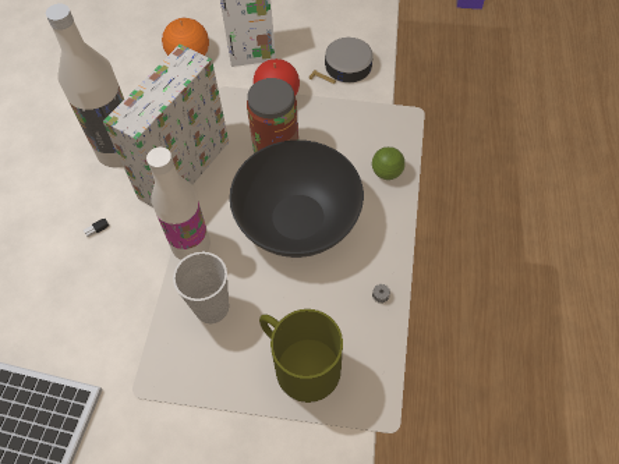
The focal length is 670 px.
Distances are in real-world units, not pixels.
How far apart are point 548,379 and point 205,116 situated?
117.0 centimetres

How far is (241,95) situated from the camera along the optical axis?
3.858ft

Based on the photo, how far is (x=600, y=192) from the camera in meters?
1.970

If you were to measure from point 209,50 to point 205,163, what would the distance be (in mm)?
264

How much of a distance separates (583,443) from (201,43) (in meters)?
1.286

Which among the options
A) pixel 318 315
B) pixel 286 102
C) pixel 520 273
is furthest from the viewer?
pixel 520 273

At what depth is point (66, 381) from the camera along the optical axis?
0.925m

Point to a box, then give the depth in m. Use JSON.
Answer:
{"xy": [247, 18], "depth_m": 1.117}

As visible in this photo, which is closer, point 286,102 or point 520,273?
point 286,102

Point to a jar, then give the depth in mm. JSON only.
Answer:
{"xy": [272, 113], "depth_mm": 983}

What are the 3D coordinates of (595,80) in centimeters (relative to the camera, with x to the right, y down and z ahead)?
(95.0, -50.4, 218.0)

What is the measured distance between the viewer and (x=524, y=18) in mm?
2321

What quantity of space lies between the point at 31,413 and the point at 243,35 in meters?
0.674

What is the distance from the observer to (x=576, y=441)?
1.634 meters

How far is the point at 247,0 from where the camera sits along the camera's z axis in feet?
3.554

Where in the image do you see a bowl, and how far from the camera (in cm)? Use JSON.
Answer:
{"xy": [296, 198], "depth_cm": 106.7}

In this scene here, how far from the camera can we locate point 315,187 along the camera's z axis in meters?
1.070

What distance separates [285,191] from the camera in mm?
1071

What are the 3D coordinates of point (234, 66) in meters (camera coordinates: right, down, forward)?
(-0.135, -0.301, 1.209)
